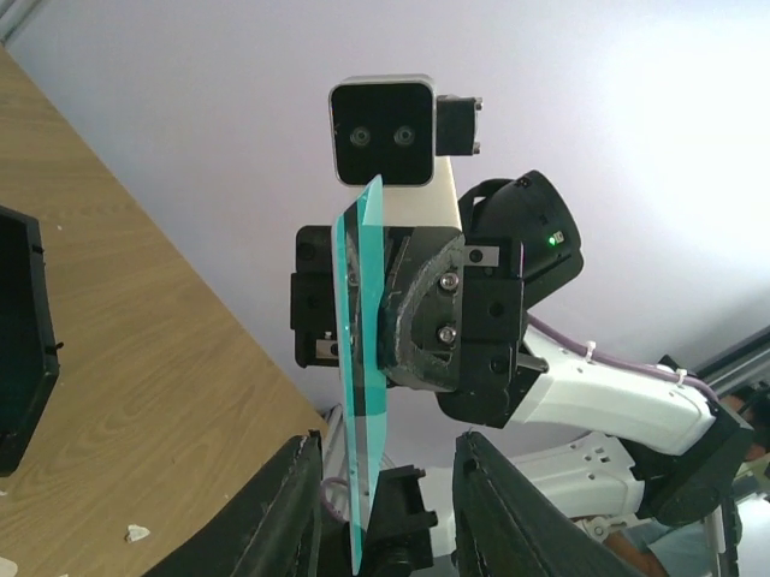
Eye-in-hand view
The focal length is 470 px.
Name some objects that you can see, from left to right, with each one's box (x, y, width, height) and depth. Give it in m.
black plastic case: [0, 207, 60, 269]; 0.293 m
white paper scrap: [125, 524, 25, 19]; 0.353 m

